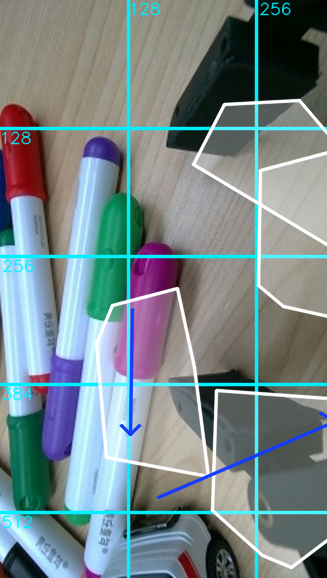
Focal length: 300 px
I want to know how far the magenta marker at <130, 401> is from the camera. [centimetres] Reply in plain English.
The magenta marker at <130, 401> has a depth from the camera of 10.8 centimetres.
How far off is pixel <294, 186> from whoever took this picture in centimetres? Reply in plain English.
The distance between the lens and pixel <294, 186> is 9.5 centimetres.
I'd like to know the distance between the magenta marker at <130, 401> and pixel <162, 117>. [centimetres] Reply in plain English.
In the real scene, the magenta marker at <130, 401> and pixel <162, 117> are separated by 11.1 centimetres, point to point.
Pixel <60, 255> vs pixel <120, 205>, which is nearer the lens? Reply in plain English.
Pixel <60, 255> and pixel <120, 205> differ in depth, and the closer of them is pixel <120, 205>.
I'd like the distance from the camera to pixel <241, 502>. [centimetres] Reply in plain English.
From the viewpoint of this photo, pixel <241, 502> is 10.2 centimetres away.
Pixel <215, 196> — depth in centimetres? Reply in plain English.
The distance between the camera and pixel <215, 196> comes out to 10.8 centimetres.
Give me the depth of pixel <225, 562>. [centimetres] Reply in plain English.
Pixel <225, 562> has a depth from the camera of 9.8 centimetres.
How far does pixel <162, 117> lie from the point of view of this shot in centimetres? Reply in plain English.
The scene depth at pixel <162, 117> is 11.8 centimetres.
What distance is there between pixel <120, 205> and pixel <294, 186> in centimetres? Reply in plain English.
Pixel <120, 205> and pixel <294, 186> sit about 5.9 centimetres from each other.
